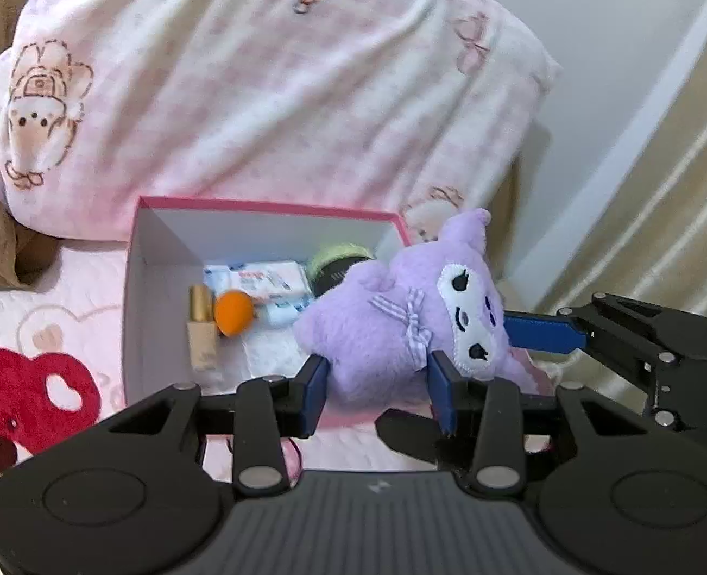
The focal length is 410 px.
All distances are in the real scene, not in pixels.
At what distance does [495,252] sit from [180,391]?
2.776 feet

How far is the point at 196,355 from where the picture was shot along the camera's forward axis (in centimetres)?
34.7

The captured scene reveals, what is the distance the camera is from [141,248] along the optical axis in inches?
14.94

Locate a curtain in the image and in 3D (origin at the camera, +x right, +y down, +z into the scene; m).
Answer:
(699,174), at (0.580, -0.183, 0.477)

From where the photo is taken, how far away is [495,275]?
0.95m

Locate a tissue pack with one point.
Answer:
[263,277]

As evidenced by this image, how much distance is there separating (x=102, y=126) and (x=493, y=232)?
71.8 centimetres

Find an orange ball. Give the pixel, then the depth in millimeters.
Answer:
(234, 311), 363 millimeters

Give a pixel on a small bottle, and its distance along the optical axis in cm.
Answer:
[201,332], 36.0 cm

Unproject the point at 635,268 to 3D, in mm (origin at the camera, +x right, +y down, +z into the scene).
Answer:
(517, -28, 615)

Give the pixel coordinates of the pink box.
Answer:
[130, 310]

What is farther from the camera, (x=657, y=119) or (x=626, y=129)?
(x=626, y=129)

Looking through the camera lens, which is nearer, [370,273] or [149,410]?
[149,410]

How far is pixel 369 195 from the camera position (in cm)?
44.8

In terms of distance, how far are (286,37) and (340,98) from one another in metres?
0.09

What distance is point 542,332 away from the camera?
0.576 feet

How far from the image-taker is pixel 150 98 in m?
0.30

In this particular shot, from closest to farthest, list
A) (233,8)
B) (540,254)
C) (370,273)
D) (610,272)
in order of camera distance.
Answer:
(370,273), (233,8), (610,272), (540,254)

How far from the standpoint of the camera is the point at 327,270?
1.401ft

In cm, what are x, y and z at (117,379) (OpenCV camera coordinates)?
(-22.5, 9.0, 33.3)

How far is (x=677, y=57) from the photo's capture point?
0.57 meters

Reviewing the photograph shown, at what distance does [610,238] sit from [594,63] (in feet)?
1.12

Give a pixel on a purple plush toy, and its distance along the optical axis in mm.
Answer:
[388,332], 151 mm
